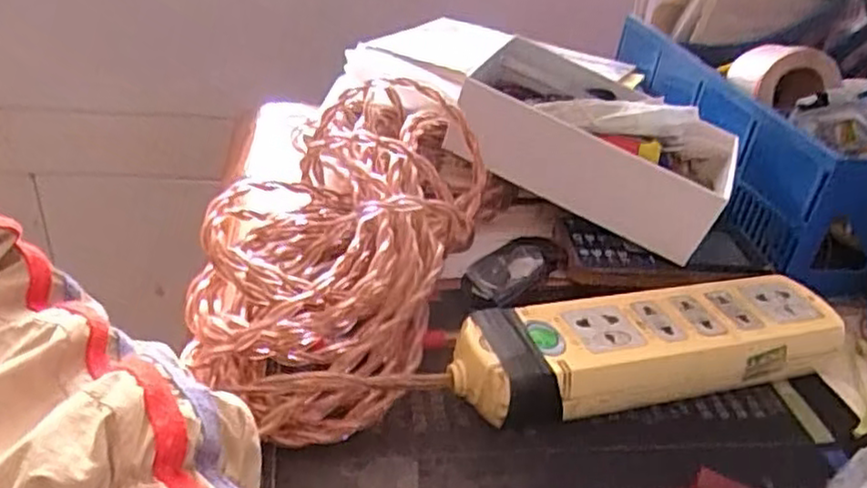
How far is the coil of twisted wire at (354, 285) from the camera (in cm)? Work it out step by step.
Edge pixels: (347, 90), (345, 439)
Actual size ~ 19.6 cm
Apparent size = sqrt((347 - 345)**2 + (439 - 90)**2) = 349 px
Focal length ~ 710 px
Distance = focal length * actual size / apparent size = 710 * 19.6 / 349 = 39.9 cm
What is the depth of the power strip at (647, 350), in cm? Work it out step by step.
Edge pixels: (451, 373), (846, 325)
Actual size ~ 20.5 cm
Apparent size = sqrt((846 - 451)**2 + (373 - 325)**2) = 398 px
Distance = focal length * actual size / apparent size = 710 * 20.5 / 398 = 36.6 cm
